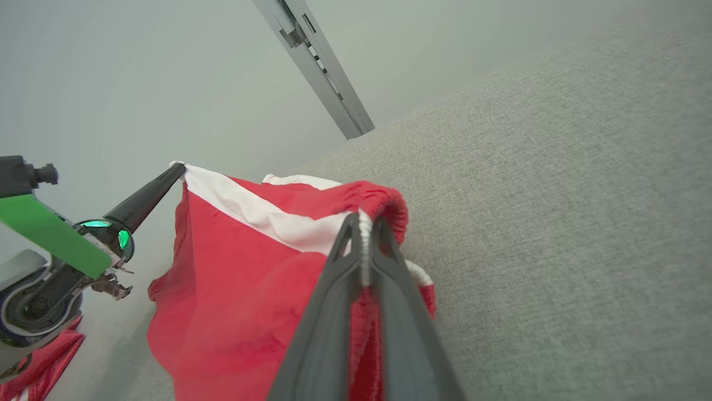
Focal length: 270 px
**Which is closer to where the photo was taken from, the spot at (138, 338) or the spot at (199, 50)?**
The spot at (138, 338)

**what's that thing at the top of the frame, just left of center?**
It's a grey metal post or rail with slots cut in it.

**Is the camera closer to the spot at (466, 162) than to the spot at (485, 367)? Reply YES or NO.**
NO

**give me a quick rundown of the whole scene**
Two robot grippers, one from the left and one from the bottom, are at a piece of red fabric with white bands. It's over a grey textured surface, with a plain pale wall and a slotted metal post behind. More red fabric shows at the lower left edge.

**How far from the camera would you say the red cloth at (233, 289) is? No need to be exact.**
19 cm

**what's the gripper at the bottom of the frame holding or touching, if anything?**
Red and white fabric, at its fingertips.

